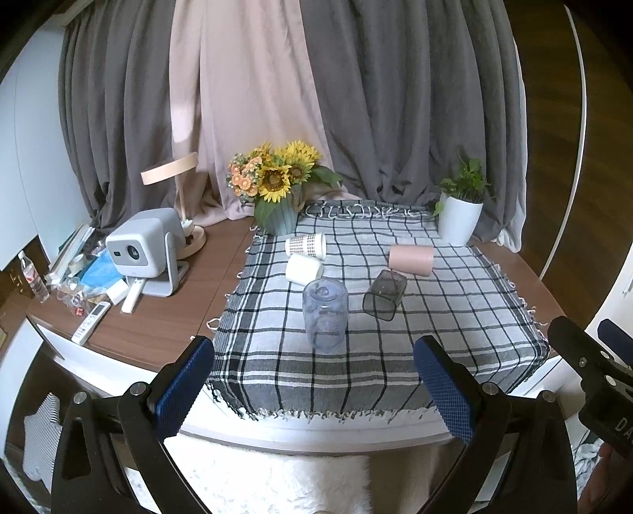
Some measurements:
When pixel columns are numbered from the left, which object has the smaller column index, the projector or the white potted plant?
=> the projector
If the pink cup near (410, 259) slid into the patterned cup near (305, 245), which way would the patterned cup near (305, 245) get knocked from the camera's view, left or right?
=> left
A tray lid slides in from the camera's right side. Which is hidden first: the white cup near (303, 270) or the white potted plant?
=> the white potted plant
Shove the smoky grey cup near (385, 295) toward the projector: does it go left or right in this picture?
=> left
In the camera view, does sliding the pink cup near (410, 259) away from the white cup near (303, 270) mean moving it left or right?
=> right
